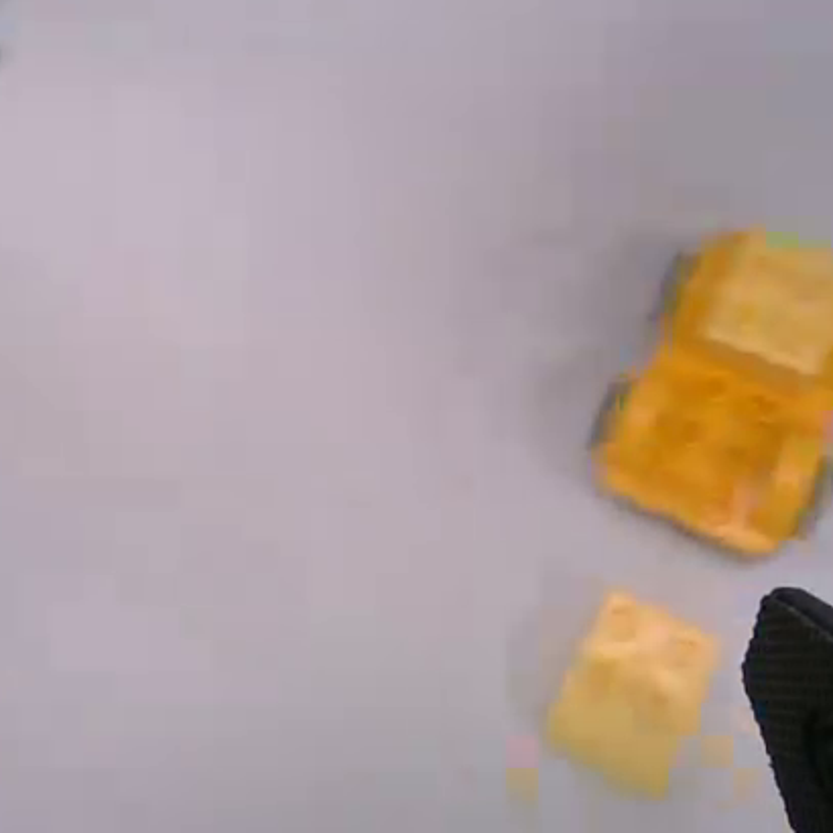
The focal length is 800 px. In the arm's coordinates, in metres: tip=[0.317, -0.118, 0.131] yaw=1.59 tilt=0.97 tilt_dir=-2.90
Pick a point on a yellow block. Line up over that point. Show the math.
Yellow block: pixel (634, 693)
Where the gripper would land: (536, 710)
Offset right in the image ≈ 0.029 m
Offset up in the image ≈ 0.002 m
Image right, in the arm's axes = (cos(yaw), sin(yaw)) = (cos(1.59), sin(1.59)) = (-0.019, 1.000)
Image up, in the arm's axes = (-sin(yaw), cos(yaw)) = (-1.000, -0.019)
Move = offset right * image right + offset up * image up = 0.029 * (-0.019, 1.000) + 0.002 * (-1.000, -0.019) = (-0.003, 0.029) m
Goal = tip + move = (0.317, -0.118) + (-0.003, 0.029) = (0.314, -0.089) m
Distance to move = sqrt((-0.003)^2 + 0.029^2) = 0.029 m
Lined up to begin with (within 0.02 m)? 0.029 >= 0.02, so no
